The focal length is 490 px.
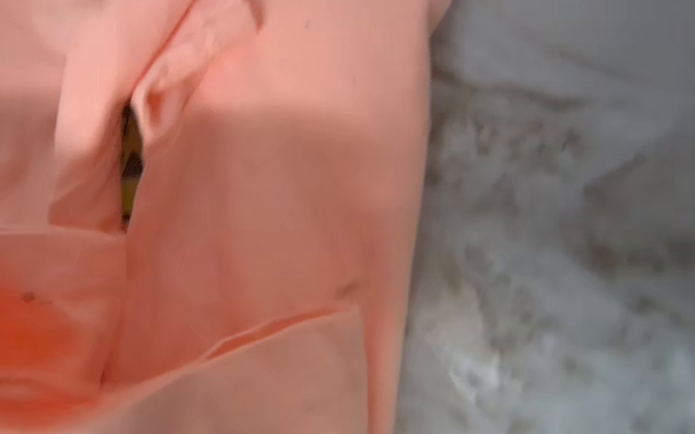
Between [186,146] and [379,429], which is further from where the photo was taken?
[186,146]

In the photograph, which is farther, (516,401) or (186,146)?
(186,146)

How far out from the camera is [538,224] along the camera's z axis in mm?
173

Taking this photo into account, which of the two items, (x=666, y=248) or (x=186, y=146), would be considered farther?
(x=186, y=146)

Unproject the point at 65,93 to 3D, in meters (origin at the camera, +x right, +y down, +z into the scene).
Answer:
(-0.113, -0.047, 0.176)

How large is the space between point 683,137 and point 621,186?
0.019m

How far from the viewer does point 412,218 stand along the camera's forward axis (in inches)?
6.84

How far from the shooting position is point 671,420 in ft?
0.531

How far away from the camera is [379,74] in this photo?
0.587ft

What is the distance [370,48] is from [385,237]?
6.3cm

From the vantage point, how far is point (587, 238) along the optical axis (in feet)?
0.559

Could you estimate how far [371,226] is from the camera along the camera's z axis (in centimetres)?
17.5

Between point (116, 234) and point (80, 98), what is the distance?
2.09 inches

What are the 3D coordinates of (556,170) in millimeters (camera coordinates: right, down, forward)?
(61, -13, 174)

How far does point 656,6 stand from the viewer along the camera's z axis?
17.4 centimetres

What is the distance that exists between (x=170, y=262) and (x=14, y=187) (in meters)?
0.100

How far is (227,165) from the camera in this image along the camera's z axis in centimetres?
18.7

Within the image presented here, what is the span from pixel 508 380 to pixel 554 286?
3.0 centimetres

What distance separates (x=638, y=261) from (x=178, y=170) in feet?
0.499

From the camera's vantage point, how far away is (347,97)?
18.0 cm

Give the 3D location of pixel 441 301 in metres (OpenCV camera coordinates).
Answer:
(0.028, 0.026, 0.175)
